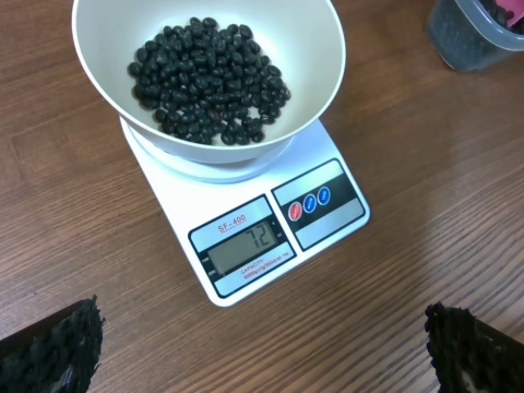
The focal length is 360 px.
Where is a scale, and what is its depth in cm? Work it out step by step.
Location: (259, 212)
Endpoints: (167, 217), (327, 132)
Size in the image = √((327 - 167)² + (217 - 132)²) = 181 px
True size ≈ 15.0 cm
Depth = focal length × true size / size in the image = 360 × 15.0 / 181 = 29.8 cm
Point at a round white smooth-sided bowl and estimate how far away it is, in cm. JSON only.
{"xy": [296, 25], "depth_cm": 27.7}
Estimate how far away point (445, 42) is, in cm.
37.3
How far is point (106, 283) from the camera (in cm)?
25.7
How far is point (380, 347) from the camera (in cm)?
28.6
